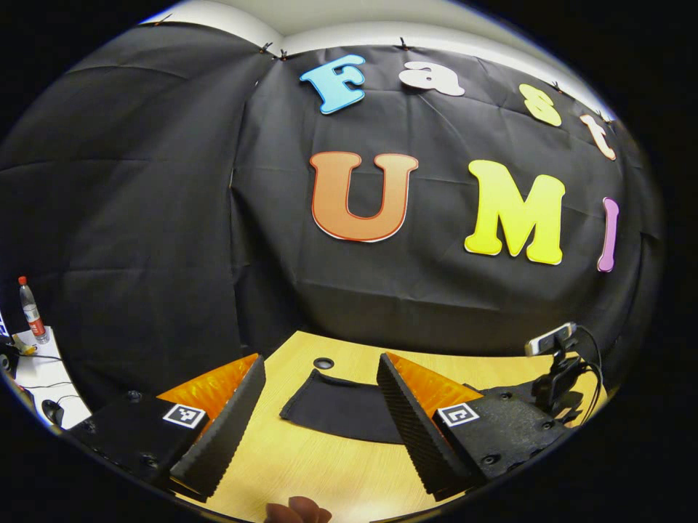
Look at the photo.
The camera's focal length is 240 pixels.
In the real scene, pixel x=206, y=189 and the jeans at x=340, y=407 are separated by 72.8 centimeters, point to point.
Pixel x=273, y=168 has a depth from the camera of 63.8 centimeters.
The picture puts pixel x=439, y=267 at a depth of 59.1 centimeters.
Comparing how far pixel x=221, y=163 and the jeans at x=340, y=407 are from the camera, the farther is pixel x=221, y=163.
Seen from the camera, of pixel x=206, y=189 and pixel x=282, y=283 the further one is pixel x=282, y=283.
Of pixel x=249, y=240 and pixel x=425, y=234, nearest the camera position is pixel x=425, y=234.
